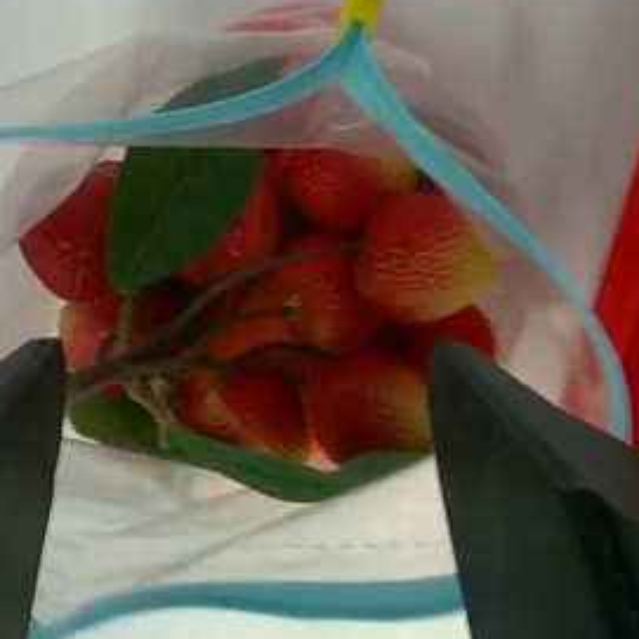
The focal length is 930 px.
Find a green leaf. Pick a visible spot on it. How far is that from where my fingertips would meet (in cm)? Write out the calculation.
Where the fingertips would meet: at (243, 364), depth ≈ 14.9 cm
Green leaf: at (180, 196), depth ≈ 25.2 cm
Forward = object depth - fingertip depth = 25.2 - 14.9 = 10.3 cm
Right of the fingertips ≈ -1.8 cm
Down from the fingertips ≈ -3.2 cm
Straight-line distance = sqrt(forward^2 + right^2 + down^2) = sqrt(10.3^2 + (-1.8)^2 + (-3.2)^2) = 10.9 cm
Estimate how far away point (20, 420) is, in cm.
12.0
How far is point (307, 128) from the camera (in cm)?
25.8
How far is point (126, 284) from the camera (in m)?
0.245
